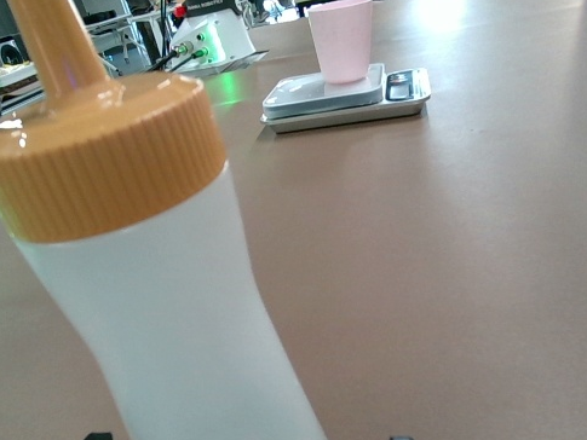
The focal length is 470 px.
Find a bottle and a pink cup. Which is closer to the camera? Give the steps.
Bottle: at (107, 179), depth ≈ 8.5 cm
Pink cup: at (340, 24), depth ≈ 52.8 cm
Depths: 8.5 < 52.8
Closer to the camera: bottle
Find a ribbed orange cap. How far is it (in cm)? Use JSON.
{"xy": [87, 163], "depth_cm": 8.3}
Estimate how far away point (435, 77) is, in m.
0.648
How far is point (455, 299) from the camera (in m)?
0.263
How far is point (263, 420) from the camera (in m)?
0.135
